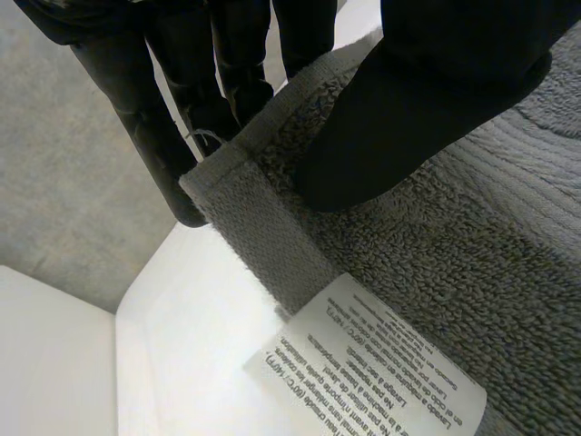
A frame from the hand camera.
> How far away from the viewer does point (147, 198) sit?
Point (147, 198) has a depth from the camera of 604 mm.
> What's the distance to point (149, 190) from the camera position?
From where the picture was taken, point (149, 190) is about 602 mm away.
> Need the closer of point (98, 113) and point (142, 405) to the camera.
In the depth comparison of point (98, 113) and point (142, 405), the closer one is point (142, 405).
